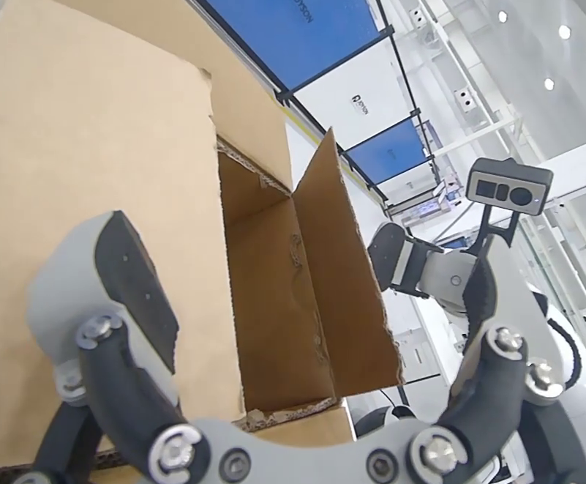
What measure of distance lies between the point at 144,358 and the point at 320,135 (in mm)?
3922

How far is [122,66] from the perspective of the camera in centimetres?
20.8

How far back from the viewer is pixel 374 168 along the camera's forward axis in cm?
465.9

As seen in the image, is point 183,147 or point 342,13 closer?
point 183,147

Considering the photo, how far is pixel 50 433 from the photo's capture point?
8.1 cm

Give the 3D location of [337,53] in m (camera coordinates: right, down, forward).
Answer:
(0.367, -1.563, 2.771)

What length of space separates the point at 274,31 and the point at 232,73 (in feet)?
8.278

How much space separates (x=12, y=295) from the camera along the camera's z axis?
0.417 feet

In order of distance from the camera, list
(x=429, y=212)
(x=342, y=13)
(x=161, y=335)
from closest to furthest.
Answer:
(x=161, y=335), (x=342, y=13), (x=429, y=212)

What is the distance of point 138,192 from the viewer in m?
0.184

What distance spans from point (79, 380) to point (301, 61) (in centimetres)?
309.5

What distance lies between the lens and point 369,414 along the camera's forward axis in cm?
188.3

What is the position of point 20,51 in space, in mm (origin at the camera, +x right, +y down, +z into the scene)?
(-132, -91, 162)

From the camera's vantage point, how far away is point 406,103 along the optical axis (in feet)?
11.629

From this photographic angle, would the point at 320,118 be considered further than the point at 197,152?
Yes

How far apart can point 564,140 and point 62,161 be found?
717.0cm

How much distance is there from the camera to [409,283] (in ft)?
1.005

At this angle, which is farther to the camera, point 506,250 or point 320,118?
point 320,118

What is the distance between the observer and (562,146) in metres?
5.405

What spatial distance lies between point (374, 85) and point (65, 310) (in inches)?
140.46

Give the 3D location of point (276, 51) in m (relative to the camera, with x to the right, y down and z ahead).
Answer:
(-0.128, -1.496, 2.650)

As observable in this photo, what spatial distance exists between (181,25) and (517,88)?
7.186m

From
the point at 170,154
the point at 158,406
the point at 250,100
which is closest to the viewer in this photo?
the point at 158,406
